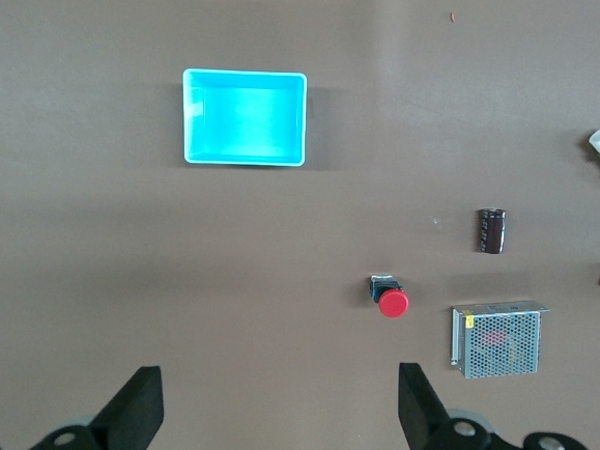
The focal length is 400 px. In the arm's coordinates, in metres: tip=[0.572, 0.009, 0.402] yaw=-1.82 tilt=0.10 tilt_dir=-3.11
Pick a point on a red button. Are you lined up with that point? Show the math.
Red button: pixel (393, 303)
Spot straight below the gripper: (292, 213)
Offset right in the picture: about 0.128 m
Offset up in the picture: about -0.109 m
Picture right, in the arm's axes = (cos(yaw), sin(yaw)) = (cos(-1.82), sin(-1.82)) = (-0.247, -0.969)
Picture up, in the arm's axes = (-sin(yaw), cos(yaw)) = (0.969, -0.247)
Move = offset right * picture right + offset up * picture up = 0.128 * (-0.247, -0.969) + (-0.109) * (0.969, -0.247) = (-0.137, -0.097) m
New position = tip + move = (0.572, 0.009) + (-0.137, -0.097) = (0.435, -0.088) m
Distance to move = sqrt((-0.137)^2 + (-0.097)^2) = 0.168 m
Lined up (within 0.02 m)? 0.168 >= 0.02, so no
